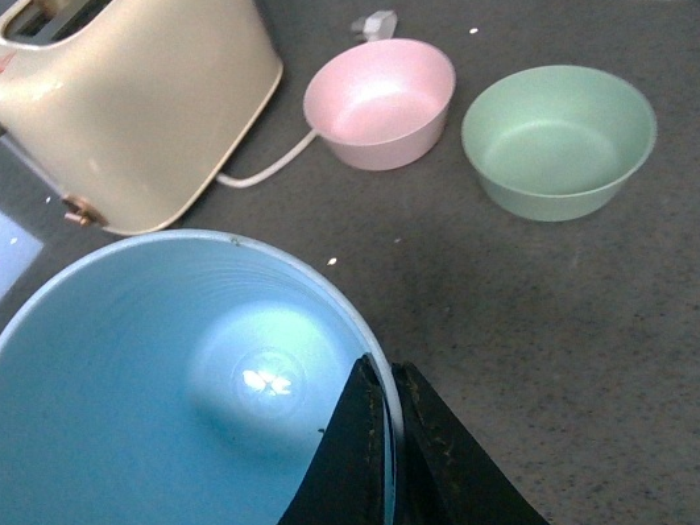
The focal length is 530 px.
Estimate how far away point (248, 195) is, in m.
0.445
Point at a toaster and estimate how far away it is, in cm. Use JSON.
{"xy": [124, 96], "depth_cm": 35.6}
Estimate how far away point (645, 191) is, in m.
0.354
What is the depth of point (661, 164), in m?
0.362
